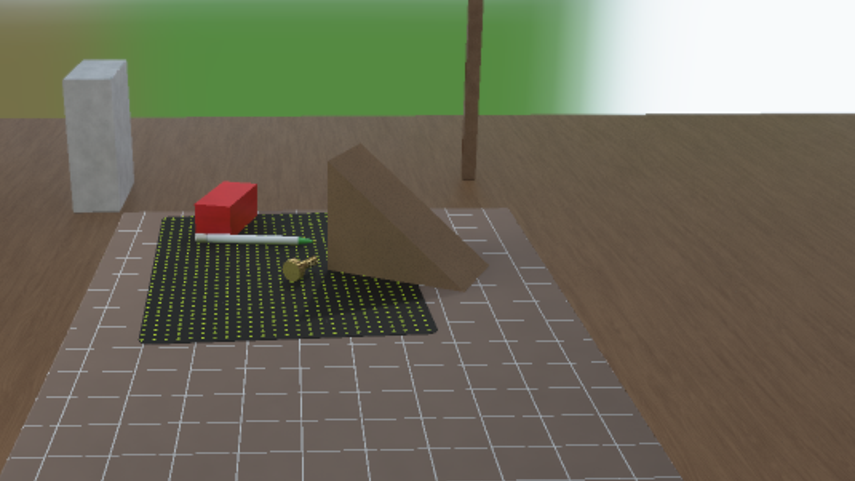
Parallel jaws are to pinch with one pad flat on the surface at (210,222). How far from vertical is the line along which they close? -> 90°
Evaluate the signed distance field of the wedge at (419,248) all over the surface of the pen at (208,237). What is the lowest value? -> 1.8 inches
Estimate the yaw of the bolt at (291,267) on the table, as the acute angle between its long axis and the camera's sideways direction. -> 59°
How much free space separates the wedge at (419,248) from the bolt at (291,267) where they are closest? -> 0.4 inches
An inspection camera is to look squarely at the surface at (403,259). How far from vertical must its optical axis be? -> 90°
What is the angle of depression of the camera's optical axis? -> 19°
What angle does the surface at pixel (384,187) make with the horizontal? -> 38°
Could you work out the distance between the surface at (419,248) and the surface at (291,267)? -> 5.4 inches
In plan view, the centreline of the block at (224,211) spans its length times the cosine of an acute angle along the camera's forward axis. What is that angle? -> 9°
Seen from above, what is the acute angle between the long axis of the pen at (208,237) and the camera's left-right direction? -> 1°
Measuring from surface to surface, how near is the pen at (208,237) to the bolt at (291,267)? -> 3.1 inches
